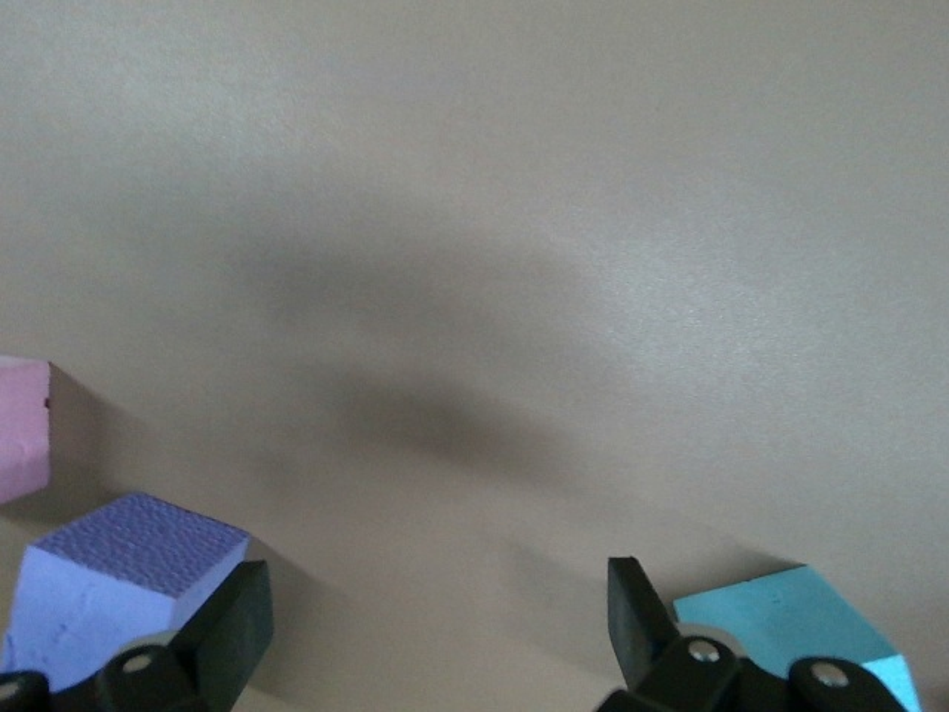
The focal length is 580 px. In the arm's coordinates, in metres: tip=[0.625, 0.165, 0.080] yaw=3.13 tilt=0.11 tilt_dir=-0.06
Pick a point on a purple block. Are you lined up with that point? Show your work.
Purple block: at (119, 571)
Where the gripper would land: (471, 474)
Offset right in the picture: about -0.124 m
Offset up in the picture: about -0.022 m
Picture right, in the arm's axes = (cos(yaw), sin(yaw)) = (cos(3.13), sin(3.13)) = (-1.000, 0.012)
Picture up, in the arm's axes = (-sin(yaw), cos(yaw)) = (-0.012, -1.000)
Move = offset right * picture right + offset up * picture up = -0.124 * (-1.000, 0.012) + (-0.022) * (-0.012, -1.000) = (0.124, 0.021) m
Goal = tip + move = (0.625, 0.165) + (0.124, 0.021) = (0.749, 0.186) m
Distance to move = sqrt(0.124^2 + 0.021^2) = 0.126 m
Lined up (within 0.02 m)? 0.126 >= 0.02, so no
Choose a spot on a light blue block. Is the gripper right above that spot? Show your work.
Light blue block: at (794, 623)
Where the gripper would land: (471, 474)
Offset right in the picture: about 0.123 m
Offset up in the picture: about -0.045 m
Picture right, in the arm's axes = (cos(yaw), sin(yaw)) = (cos(3.13), sin(3.13)) = (-1.000, 0.012)
Picture up, in the arm's axes = (-sin(yaw), cos(yaw)) = (-0.012, -1.000)
Move = offset right * picture right + offset up * picture up = 0.123 * (-1.000, 0.012) + (-0.045) * (-0.012, -1.000) = (-0.122, 0.046) m
Goal = tip + move = (0.625, 0.165) + (-0.122, 0.046) = (0.503, 0.211) m
Distance to move = sqrt((-0.122)^2 + 0.046^2) = 0.130 m
Lined up (within 0.02 m)? 0.130 >= 0.02, so no
